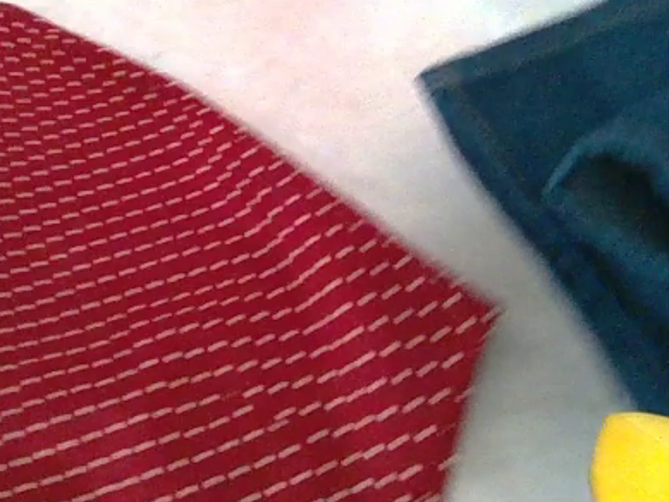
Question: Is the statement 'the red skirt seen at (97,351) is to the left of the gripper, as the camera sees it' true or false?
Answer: True

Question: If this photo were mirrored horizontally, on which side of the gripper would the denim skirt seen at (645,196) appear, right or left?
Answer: Left

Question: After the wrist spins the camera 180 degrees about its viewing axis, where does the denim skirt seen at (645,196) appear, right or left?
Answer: Left

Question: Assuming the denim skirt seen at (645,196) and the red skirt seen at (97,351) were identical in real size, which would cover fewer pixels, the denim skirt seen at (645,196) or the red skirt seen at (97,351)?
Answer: The red skirt

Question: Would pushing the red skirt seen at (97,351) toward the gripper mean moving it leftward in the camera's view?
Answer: No

